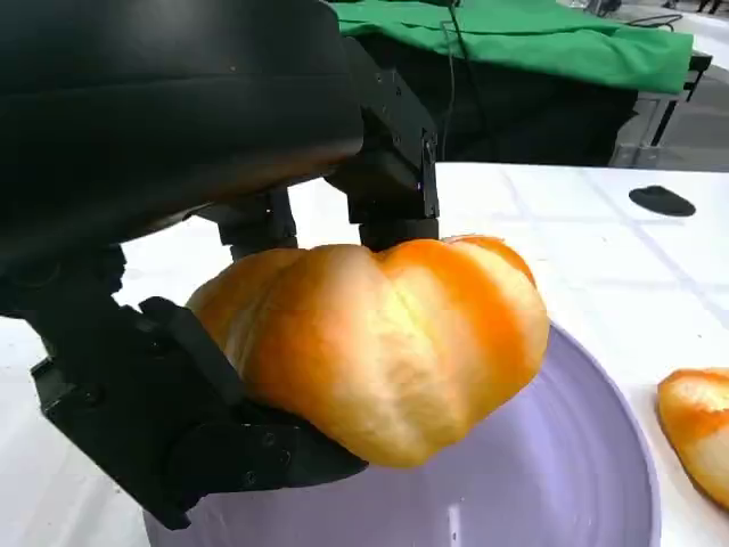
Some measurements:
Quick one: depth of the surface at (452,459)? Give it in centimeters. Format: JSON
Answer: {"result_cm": 19.6}
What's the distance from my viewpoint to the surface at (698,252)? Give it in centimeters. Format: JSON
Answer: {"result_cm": 36.3}
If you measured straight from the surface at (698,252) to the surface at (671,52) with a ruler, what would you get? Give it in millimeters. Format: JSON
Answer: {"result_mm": 384}
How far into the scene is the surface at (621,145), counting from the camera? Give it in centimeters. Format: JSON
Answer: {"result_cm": 68.7}
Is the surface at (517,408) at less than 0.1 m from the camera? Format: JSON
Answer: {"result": false}
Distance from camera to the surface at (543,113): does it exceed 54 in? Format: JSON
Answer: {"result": false}
